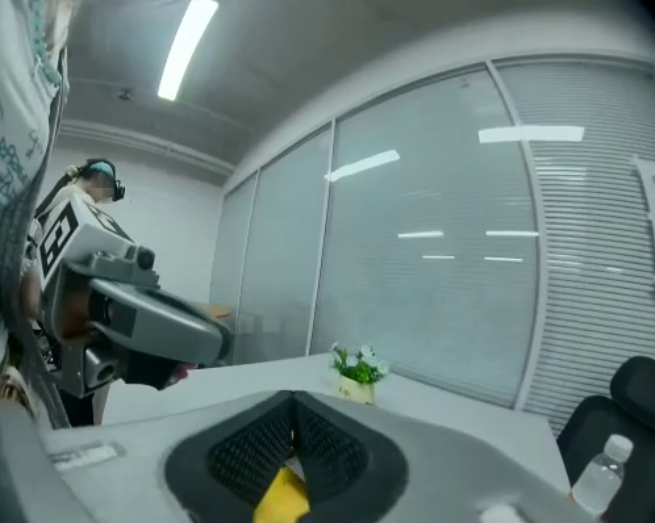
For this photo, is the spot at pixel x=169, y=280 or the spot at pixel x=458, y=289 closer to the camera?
That's the spot at pixel x=458, y=289.
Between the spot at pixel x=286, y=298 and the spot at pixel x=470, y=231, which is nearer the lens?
The spot at pixel x=470, y=231, by the look of it.
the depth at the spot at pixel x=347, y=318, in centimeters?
The spot at pixel x=347, y=318 sits about 109.0 centimetres away.
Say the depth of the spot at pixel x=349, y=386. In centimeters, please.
51.4 centimetres from the camera.
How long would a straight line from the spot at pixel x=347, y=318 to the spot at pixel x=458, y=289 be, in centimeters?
Around 57.7 centimetres.
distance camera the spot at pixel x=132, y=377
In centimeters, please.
About 10.2 centimetres.
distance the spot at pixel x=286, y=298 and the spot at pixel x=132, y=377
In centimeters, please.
It's about 137.7 centimetres.
